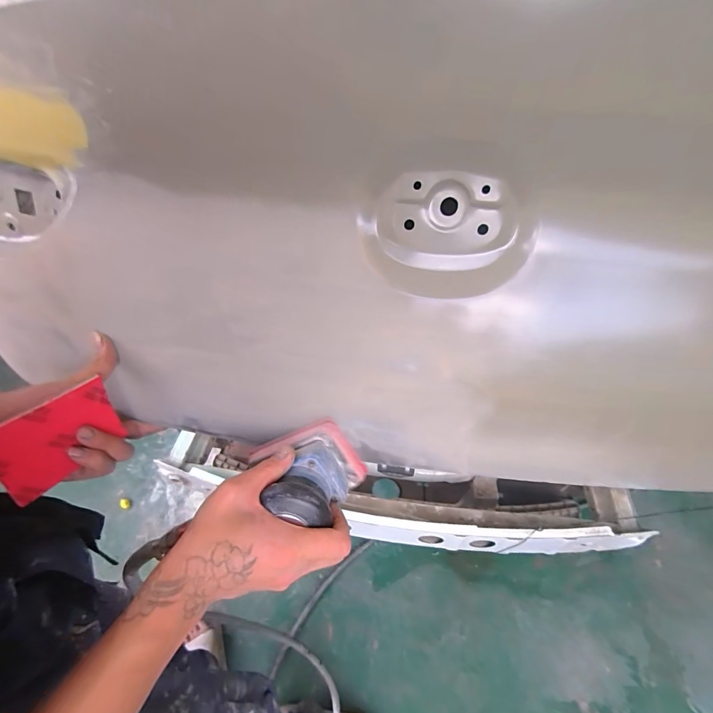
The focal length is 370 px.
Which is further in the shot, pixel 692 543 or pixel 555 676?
pixel 692 543

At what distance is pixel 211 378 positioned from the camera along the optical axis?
35.3cm

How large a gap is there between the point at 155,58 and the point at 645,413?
0.46 meters

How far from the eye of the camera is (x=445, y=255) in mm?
301

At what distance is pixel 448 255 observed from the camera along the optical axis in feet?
0.99

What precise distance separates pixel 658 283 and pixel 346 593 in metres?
1.12

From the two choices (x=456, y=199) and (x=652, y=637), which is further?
(x=652, y=637)

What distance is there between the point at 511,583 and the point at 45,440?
4.007ft

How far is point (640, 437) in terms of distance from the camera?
323mm

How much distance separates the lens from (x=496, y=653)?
978 mm

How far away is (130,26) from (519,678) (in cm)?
138.6

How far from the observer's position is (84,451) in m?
0.33

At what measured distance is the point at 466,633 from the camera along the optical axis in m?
1.00

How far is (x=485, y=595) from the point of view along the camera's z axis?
107.0 centimetres

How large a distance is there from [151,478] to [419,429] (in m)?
1.30

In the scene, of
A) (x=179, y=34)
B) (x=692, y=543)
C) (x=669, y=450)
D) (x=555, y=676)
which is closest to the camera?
(x=179, y=34)

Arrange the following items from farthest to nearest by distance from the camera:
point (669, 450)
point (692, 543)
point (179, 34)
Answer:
point (692, 543), point (669, 450), point (179, 34)

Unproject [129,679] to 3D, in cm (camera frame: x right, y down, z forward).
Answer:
(-14.8, 21.0, 22.9)

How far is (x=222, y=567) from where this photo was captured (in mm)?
264

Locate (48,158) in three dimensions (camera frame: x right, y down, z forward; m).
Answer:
(-0.267, -0.171, 0.326)

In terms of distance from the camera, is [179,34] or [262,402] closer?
[179,34]

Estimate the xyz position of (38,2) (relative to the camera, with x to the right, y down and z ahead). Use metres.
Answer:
(-0.212, -0.235, 0.256)

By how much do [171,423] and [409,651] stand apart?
3.306 feet
